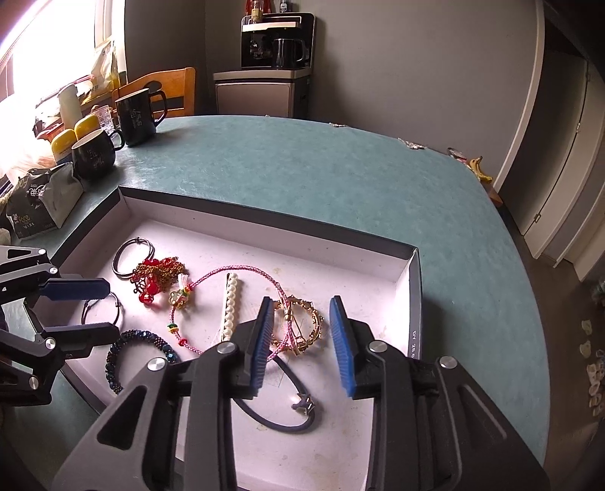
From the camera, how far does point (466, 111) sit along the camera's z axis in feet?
2.875

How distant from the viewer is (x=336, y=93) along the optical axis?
1.074 m

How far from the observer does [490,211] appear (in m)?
0.272

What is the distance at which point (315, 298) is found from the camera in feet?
0.539

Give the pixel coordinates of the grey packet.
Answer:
(41, 199)

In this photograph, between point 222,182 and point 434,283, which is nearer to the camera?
point 434,283

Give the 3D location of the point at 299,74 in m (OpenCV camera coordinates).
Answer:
(0.000, -0.787, 0.844)

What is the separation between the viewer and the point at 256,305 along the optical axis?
0.516ft

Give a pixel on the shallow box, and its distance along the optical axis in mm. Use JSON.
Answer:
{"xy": [414, 302], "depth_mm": 128}

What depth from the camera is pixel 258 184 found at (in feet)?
0.871

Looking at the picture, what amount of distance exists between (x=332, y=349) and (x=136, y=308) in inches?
5.88

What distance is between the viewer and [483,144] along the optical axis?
37.79 inches

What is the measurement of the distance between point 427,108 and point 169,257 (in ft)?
4.501

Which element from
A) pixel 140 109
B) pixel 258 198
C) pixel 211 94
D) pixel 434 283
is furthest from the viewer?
pixel 211 94

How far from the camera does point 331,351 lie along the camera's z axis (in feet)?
0.452

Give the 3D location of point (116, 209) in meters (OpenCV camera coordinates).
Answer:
(-0.201, -0.043, 0.196)

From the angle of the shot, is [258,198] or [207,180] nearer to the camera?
[258,198]

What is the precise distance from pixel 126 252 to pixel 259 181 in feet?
0.562

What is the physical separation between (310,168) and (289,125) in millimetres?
185
